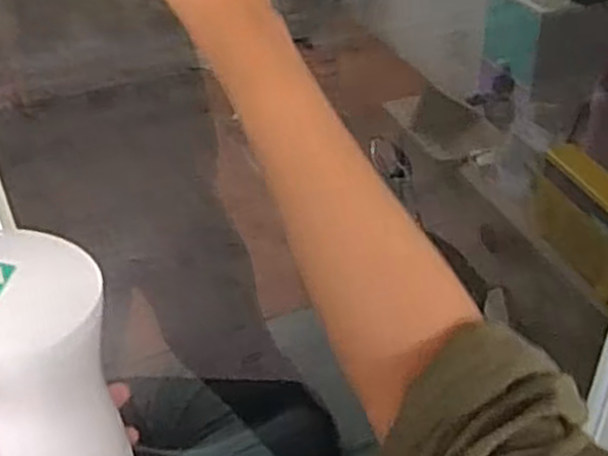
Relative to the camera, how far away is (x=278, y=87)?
1.231ft

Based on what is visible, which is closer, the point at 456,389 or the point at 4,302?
the point at 4,302

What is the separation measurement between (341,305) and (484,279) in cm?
157.3

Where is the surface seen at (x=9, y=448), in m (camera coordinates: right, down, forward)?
(-0.111, 0.085, 0.300)

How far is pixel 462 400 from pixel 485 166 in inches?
53.91

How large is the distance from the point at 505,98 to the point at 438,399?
1755mm

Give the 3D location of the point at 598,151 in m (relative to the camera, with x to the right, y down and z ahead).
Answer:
(0.835, -0.215, 2.049)

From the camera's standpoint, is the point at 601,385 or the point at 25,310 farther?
the point at 601,385

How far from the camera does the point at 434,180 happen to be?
1866mm

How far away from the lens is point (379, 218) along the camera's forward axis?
359 mm

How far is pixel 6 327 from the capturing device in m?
0.248

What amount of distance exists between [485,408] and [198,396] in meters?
1.592

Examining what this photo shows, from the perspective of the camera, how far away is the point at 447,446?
0.305 metres

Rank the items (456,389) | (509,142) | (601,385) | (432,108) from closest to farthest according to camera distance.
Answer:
1. (456,389)
2. (601,385)
3. (509,142)
4. (432,108)

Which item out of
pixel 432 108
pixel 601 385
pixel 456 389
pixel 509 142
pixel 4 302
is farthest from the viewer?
pixel 432 108

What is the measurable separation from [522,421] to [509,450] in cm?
1.4

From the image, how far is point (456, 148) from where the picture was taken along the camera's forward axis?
169.3 cm

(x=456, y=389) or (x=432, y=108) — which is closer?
(x=456, y=389)

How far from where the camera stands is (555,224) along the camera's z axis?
1.490 meters

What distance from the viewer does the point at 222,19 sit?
38.4 cm

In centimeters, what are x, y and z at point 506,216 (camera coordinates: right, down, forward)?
(43.0, -2.4, 154.4)

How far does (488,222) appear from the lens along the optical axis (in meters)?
1.622

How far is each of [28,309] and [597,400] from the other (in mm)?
1038
